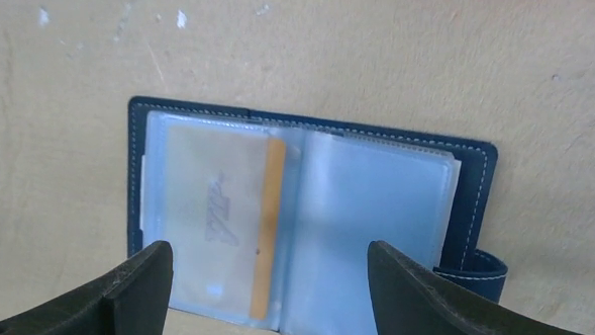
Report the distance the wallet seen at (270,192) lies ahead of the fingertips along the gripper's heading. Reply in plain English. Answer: Only counting the approach direction, the wallet seen at (270,192) is forward of the fingertip plane by 42 mm.
